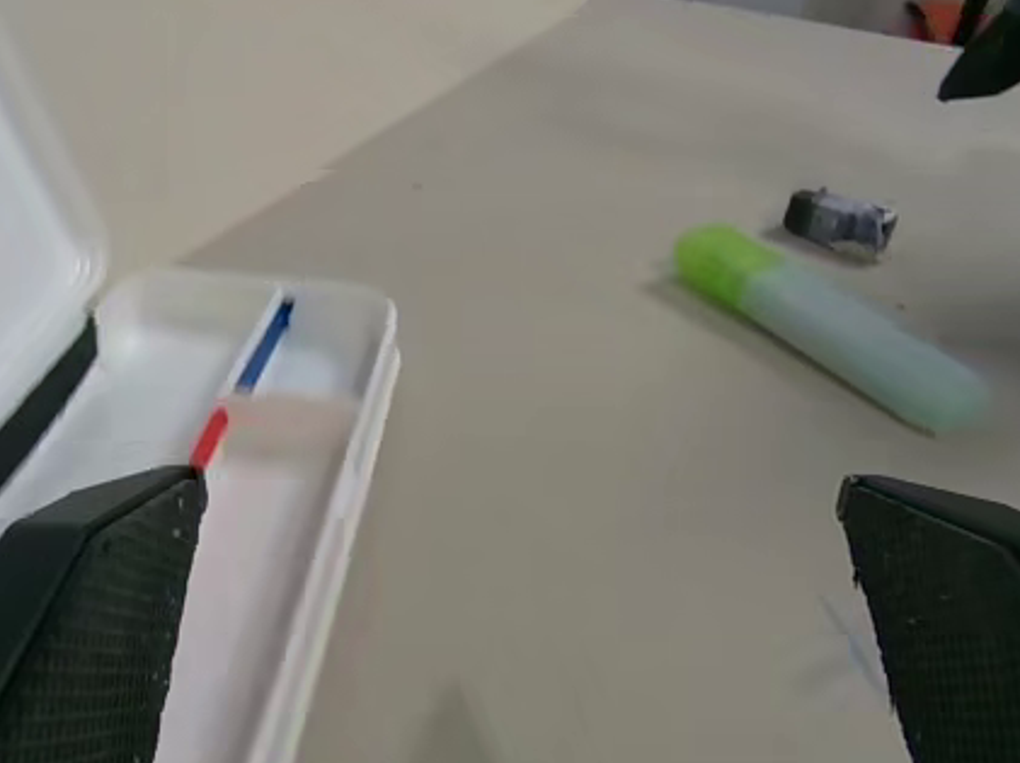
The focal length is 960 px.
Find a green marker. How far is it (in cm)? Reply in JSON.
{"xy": [904, 374], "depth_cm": 27.2}
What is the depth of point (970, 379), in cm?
27.6
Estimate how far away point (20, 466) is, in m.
0.22
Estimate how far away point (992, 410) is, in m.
0.27
